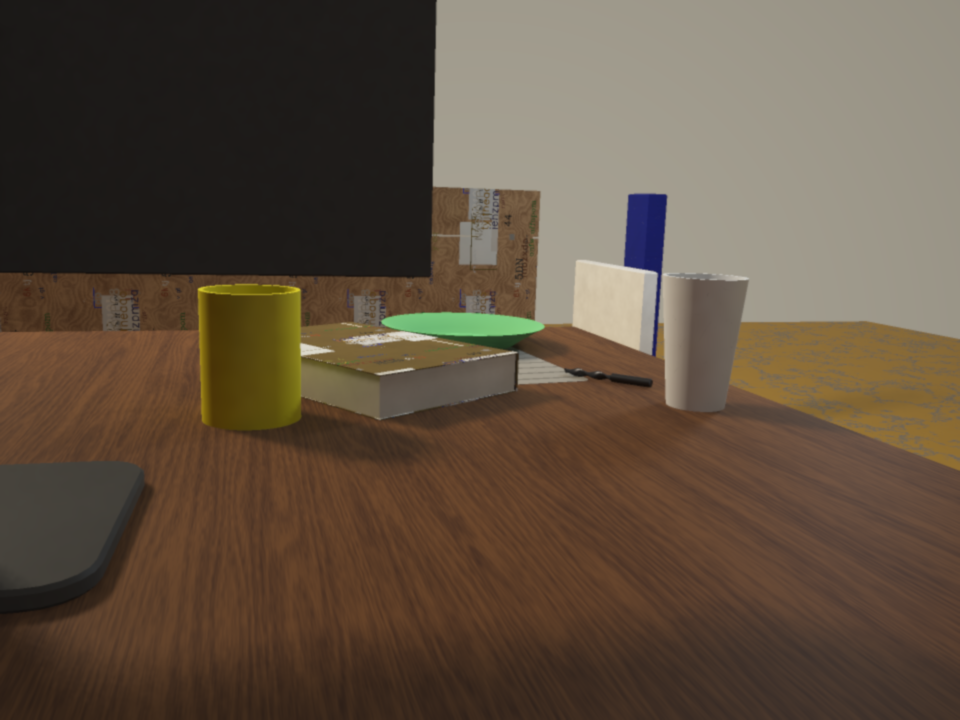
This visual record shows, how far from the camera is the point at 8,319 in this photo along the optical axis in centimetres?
114.7

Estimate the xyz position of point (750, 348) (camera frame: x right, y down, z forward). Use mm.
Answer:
(1610, -68, 4897)

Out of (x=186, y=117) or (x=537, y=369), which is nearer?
(x=186, y=117)

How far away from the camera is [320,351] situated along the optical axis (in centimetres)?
70.9

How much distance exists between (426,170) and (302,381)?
0.329 meters

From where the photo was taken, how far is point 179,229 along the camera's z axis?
38.4 cm

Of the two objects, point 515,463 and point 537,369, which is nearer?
point 515,463

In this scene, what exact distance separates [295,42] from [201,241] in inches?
4.03

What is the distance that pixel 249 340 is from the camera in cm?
57.7

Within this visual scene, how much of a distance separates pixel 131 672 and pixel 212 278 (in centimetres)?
99.4

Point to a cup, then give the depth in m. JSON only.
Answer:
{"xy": [700, 337], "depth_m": 0.672}

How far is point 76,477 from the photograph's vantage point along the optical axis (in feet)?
1.474

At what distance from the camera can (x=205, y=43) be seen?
0.373 meters

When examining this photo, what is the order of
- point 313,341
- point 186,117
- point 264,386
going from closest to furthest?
point 186,117
point 264,386
point 313,341

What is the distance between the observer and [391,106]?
0.397 meters

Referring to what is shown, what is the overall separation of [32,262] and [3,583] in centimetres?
14.1

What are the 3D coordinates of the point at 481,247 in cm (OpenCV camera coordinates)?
(0.2, -18.0, 131.8)

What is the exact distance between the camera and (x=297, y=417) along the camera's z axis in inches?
24.28
